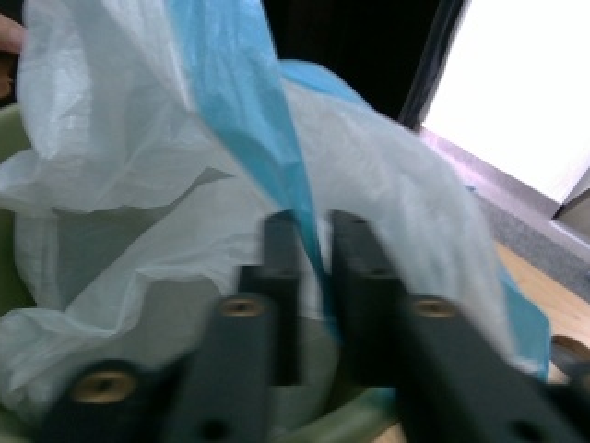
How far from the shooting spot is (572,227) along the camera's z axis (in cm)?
162.2

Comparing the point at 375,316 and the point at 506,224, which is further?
the point at 506,224

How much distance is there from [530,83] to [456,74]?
0.294 m

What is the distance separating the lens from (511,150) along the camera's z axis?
168.4cm

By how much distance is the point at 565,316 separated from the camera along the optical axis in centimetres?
40.8

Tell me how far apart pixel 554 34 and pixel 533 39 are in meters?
0.063

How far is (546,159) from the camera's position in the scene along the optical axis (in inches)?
63.01

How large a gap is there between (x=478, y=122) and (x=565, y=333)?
5.035 feet

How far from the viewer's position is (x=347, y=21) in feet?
4.859

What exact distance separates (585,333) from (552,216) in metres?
1.459

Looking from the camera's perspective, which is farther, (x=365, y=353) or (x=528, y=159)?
(x=528, y=159)

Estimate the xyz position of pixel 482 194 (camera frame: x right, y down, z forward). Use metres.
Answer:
(0.807, -0.116, 1.766)

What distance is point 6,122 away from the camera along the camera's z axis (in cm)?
17.9

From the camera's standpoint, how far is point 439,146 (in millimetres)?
1910

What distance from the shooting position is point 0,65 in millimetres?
237

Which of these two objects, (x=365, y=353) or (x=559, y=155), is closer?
(x=365, y=353)

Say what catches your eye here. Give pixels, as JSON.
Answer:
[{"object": "bag", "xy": [257, 130]}]

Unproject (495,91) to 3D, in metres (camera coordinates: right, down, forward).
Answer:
(0.803, -0.523, 1.641)
